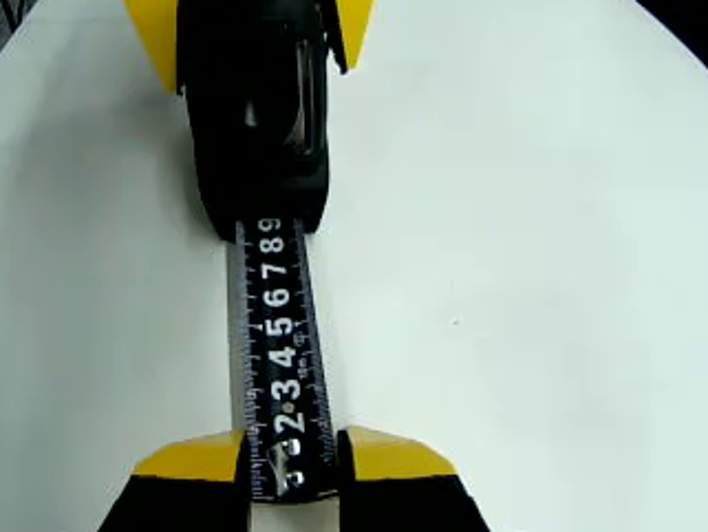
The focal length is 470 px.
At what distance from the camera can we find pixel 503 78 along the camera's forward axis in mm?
240

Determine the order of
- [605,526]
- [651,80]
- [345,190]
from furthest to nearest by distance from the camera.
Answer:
[651,80], [345,190], [605,526]

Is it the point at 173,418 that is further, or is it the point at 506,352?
the point at 506,352

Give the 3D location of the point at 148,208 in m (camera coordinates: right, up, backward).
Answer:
(-0.080, 0.022, -0.170)

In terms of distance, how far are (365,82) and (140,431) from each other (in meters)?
0.188

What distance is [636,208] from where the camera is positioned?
0.643 ft

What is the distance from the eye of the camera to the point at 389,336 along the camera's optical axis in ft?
0.500

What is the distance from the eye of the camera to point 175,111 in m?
0.202

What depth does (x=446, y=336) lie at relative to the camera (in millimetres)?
154

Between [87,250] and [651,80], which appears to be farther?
[651,80]

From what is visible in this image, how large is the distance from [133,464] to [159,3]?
145mm

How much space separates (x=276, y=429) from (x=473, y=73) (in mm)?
209

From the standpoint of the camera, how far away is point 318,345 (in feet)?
0.453

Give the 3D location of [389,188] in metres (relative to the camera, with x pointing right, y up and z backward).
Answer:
(0.015, 0.031, -0.187)

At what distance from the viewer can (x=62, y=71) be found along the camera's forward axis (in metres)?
0.217

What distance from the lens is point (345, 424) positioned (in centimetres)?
13.5

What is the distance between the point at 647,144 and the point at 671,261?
81 millimetres

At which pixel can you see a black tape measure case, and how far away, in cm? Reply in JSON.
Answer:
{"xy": [256, 102], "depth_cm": 12.5}
